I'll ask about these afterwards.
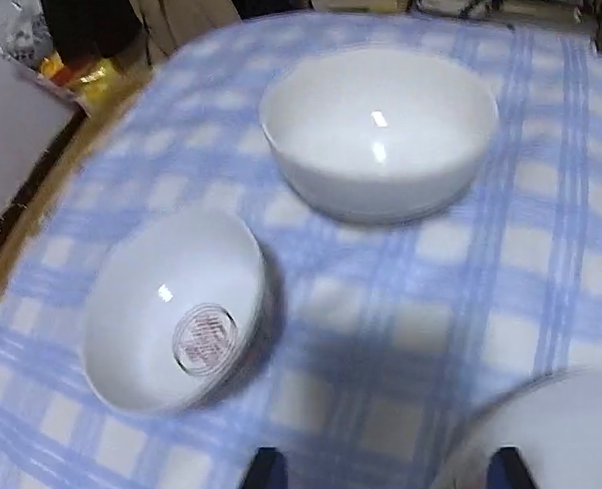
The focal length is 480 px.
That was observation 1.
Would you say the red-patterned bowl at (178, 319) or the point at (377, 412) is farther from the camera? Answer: The red-patterned bowl at (178, 319)
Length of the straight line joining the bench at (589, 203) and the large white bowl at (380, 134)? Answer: 14.6 cm
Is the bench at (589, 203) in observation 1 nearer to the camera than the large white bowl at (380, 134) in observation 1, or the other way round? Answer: The bench
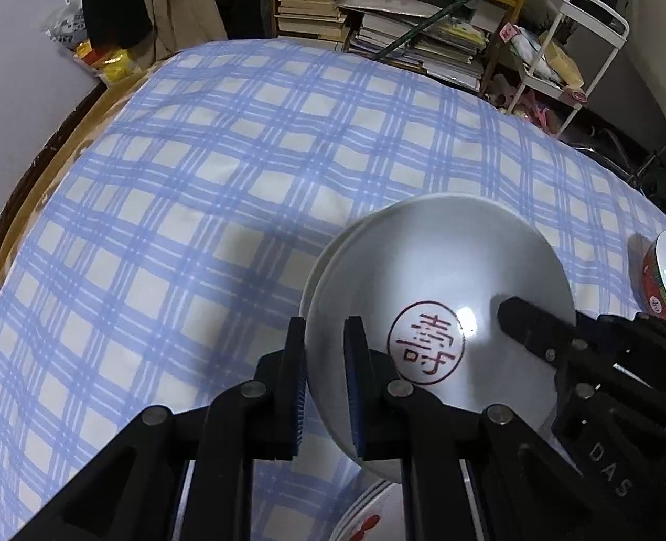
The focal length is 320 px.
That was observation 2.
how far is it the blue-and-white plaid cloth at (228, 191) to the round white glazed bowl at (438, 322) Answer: 18.0 cm
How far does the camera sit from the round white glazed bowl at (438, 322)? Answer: 15.1 cm
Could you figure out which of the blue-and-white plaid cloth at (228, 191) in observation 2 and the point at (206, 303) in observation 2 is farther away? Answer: The blue-and-white plaid cloth at (228, 191) in observation 2
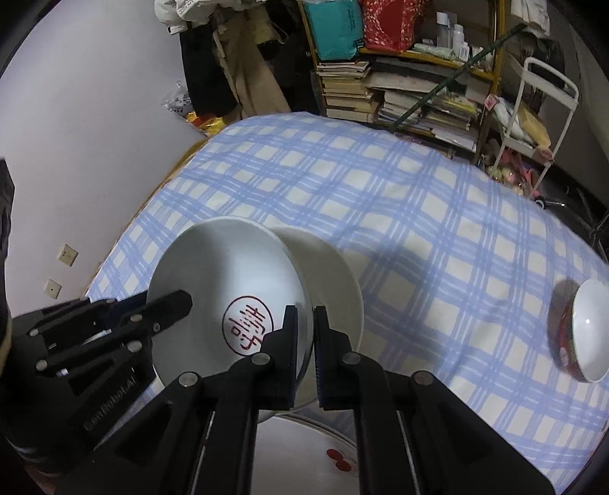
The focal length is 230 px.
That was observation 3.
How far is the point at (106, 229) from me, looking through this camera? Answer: 84.6 cm
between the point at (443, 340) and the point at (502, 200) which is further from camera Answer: The point at (502, 200)
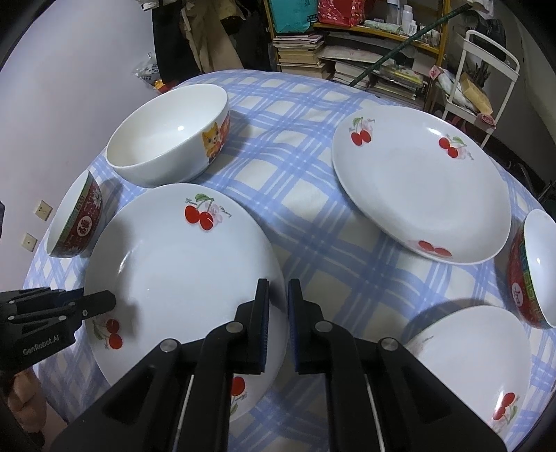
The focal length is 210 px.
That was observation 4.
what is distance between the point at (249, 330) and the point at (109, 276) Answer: 16.1 cm
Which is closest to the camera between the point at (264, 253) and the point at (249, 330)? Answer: The point at (249, 330)
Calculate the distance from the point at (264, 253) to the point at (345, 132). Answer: 13.8 cm
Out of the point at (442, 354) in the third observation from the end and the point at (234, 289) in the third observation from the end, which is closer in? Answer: The point at (442, 354) in the third observation from the end
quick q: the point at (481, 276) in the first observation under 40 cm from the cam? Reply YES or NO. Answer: YES
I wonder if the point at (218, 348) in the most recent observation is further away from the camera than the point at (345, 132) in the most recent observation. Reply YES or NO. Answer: NO
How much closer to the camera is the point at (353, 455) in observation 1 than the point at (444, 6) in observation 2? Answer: 42.7 cm
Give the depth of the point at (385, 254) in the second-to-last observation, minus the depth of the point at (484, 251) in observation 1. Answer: -5.1 cm
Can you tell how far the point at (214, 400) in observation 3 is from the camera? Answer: 6.3 cm
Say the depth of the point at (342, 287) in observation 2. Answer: 12.4 cm
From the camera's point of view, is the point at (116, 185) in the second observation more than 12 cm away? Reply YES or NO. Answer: YES
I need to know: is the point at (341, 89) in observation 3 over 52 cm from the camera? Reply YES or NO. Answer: YES
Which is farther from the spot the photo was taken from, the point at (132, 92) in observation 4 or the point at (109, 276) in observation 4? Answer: The point at (132, 92) in observation 4
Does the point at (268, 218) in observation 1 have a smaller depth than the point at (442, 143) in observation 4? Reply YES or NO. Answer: NO
